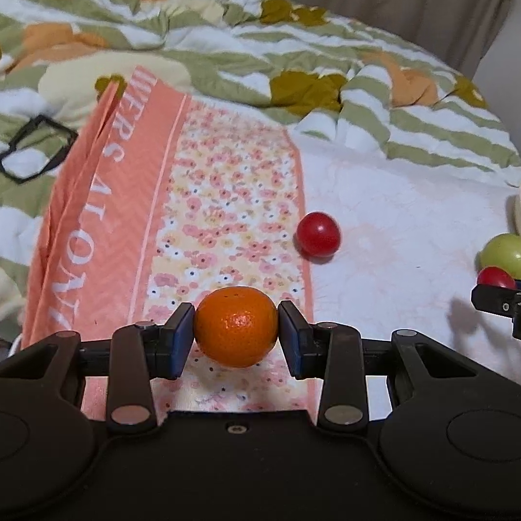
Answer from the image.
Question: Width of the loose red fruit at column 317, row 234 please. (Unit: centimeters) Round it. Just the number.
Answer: 3

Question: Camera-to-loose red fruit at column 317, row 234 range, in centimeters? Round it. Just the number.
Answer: 25

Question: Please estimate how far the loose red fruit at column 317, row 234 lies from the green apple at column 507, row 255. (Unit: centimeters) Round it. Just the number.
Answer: 18

